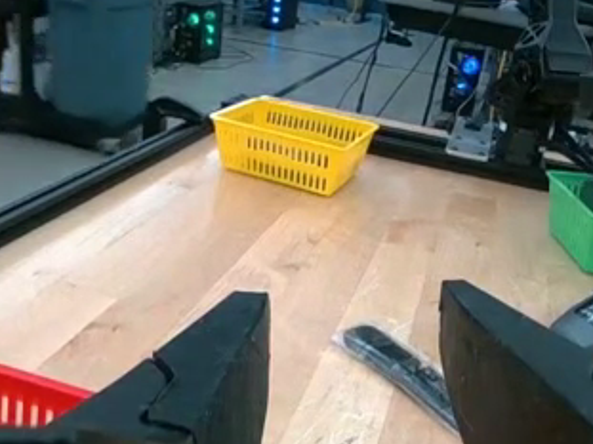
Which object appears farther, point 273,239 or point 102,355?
point 273,239

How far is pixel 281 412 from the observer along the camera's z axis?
0.34m

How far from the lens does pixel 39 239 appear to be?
0.48 metres

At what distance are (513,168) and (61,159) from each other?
2.18m

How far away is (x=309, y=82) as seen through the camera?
3492 mm

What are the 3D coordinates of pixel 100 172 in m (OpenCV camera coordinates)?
(-0.184, -0.047, 0.577)

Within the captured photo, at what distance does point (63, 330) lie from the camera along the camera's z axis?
0.38 m

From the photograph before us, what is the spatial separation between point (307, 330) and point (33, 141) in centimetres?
255.9

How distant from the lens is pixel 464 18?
4.028 feet

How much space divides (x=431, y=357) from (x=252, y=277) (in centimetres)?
14.4

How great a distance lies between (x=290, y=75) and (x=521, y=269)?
3358 millimetres

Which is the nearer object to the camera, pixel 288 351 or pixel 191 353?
pixel 191 353

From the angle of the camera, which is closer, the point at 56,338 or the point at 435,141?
the point at 56,338

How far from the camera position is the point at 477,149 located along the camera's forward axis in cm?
74.6

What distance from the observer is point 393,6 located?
1.35 meters

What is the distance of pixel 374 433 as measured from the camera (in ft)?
1.09

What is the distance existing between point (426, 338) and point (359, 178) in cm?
29.1

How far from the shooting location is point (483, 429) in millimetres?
87

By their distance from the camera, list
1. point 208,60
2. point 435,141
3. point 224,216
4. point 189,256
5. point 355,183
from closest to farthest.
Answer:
1. point 189,256
2. point 224,216
3. point 355,183
4. point 435,141
5. point 208,60

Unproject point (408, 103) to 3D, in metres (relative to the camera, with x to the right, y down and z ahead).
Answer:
(0.568, -0.599, 3.102)

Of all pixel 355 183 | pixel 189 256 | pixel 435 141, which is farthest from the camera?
pixel 435 141

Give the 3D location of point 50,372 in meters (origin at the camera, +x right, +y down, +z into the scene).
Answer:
(-0.137, 0.083, 0.345)
